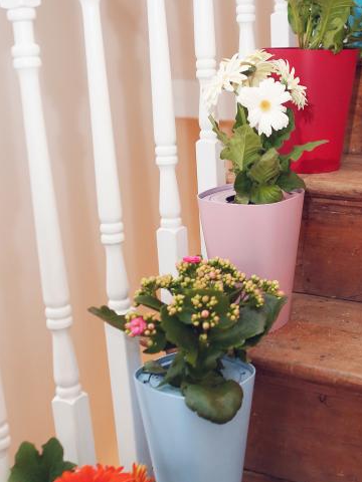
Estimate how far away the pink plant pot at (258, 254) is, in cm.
119.4
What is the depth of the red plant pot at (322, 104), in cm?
137.7
